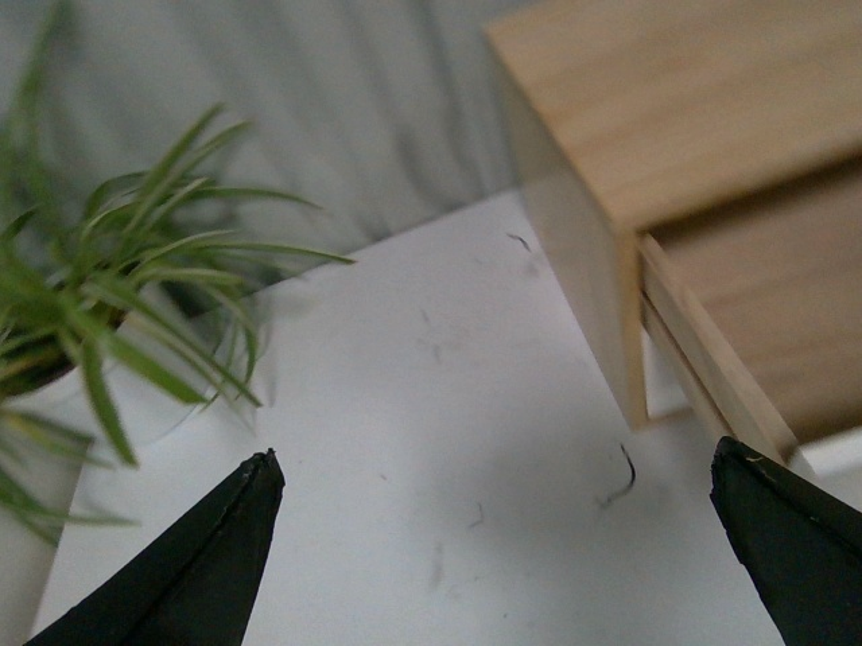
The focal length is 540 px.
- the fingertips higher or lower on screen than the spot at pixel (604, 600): higher
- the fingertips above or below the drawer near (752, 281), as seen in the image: below
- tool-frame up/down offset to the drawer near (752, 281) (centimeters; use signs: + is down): +5.1
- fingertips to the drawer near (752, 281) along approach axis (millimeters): 183
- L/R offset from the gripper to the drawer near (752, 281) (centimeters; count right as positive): +16.4
